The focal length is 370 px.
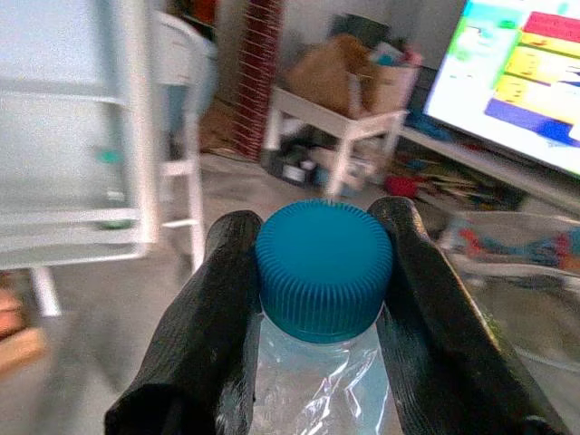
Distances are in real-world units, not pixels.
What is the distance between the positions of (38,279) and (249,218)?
0.990 m

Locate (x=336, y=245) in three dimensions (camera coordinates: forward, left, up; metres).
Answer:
(0.079, -0.010, -0.007)

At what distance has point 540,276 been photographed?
997 millimetres

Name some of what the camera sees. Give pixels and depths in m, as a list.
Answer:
- blue cap (319, 267): 0.075 m

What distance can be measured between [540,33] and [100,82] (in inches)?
63.04

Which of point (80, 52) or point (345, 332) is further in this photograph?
point (80, 52)

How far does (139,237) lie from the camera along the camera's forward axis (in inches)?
29.19

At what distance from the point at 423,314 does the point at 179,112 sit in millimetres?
995

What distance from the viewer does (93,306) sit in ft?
3.161

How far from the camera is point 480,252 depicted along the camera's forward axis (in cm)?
118.7

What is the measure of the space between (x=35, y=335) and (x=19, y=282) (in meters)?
0.175

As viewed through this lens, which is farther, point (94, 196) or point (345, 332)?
point (94, 196)

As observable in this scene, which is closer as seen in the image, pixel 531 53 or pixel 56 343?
pixel 56 343

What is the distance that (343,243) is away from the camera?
79 millimetres

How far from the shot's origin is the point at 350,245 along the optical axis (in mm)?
79

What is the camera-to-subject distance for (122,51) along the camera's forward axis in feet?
1.830

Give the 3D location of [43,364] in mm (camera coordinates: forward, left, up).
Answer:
(843, 565, -348)

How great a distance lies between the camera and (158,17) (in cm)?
61.1
